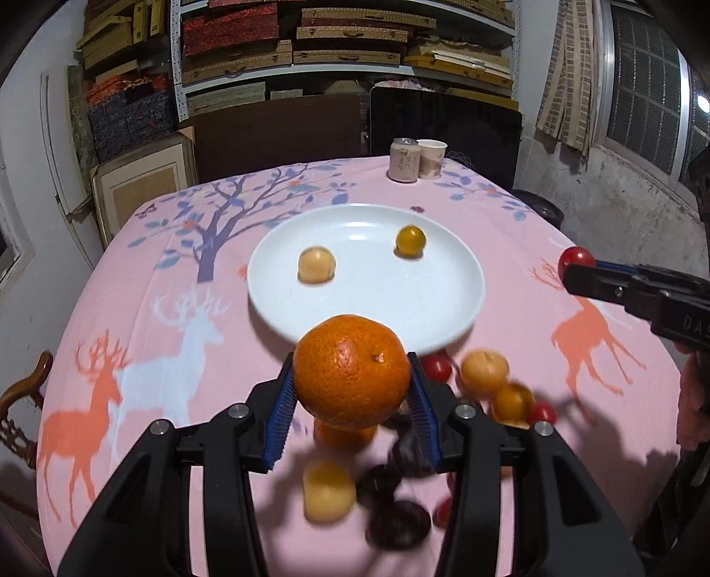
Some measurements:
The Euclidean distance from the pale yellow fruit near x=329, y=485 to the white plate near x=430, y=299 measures 212 mm.
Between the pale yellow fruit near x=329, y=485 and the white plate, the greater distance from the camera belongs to the white plate.
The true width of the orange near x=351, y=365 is 44 mm.
